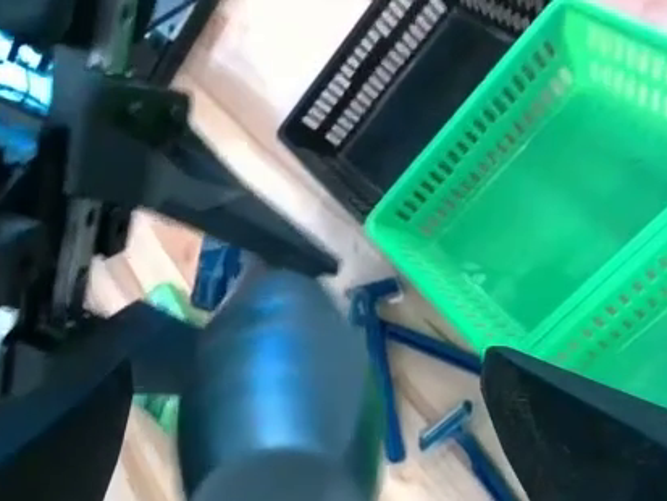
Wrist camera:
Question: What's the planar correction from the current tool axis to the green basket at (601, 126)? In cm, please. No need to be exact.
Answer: right 17 and up 4

